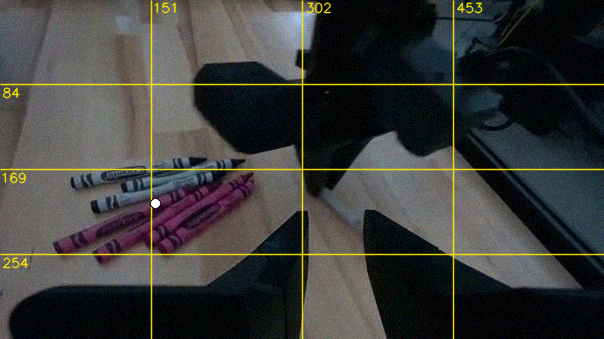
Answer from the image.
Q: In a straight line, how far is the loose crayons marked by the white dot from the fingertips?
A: roughly 155 mm
